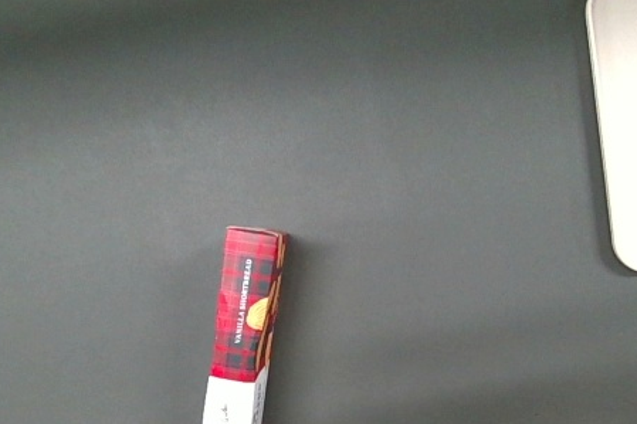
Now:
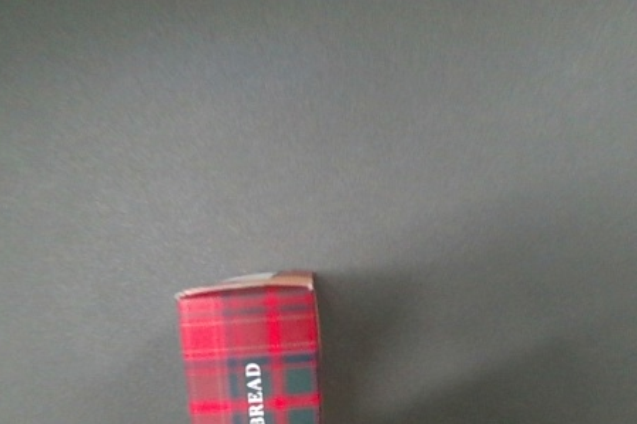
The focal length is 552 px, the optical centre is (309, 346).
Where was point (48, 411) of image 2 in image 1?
[142, 273]
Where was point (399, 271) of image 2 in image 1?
[329, 243]
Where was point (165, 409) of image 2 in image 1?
[200, 284]
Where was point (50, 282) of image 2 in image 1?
[159, 209]
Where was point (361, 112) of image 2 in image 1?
[327, 162]
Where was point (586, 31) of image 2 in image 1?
[442, 149]
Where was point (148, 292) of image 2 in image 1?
[206, 225]
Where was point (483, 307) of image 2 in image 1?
[366, 270]
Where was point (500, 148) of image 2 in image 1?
[390, 194]
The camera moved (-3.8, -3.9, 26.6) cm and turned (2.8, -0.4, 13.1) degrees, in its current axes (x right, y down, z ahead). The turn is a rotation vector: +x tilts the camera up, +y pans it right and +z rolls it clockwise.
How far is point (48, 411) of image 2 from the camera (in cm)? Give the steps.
Same point in image 1: (142, 273)
Lens distortion: small
With the camera's turn undone = (142, 273) rotated by (-2.8, 0.4, -13.1) degrees = (138, 339)
Disparity in x = 138 - 48 = 90 px
Pixels from centre = 138 - 309 = -171 px
Depth = (focal length · move right - pixels from centre · move ahead) / disparity = (552 · (-3.8) - (-171) · 26.6) / 90 = (-2097.6 - (-4548.6)) / 90 = 2451 / 90 = 27.2 cm
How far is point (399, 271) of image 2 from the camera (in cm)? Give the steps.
Same point in image 1: (329, 243)
Lens distortion: small
With the camera's turn undone = (329, 243) rotated by (-2.8, 0.4, -13.1) degrees = (312, 268)
Disparity in x = 312 - 399 = -87 px
Pixels from centre = 312 - 309 = 3 px
Depth = (focal length · move right - pixels from centre · move ahead) / disparity = (552 · (-3.8) - 3 · 26.6) / (-87) = (-2097.6 - 79.8) / (-87) = -2177.4 / (-87) = 25.0 cm
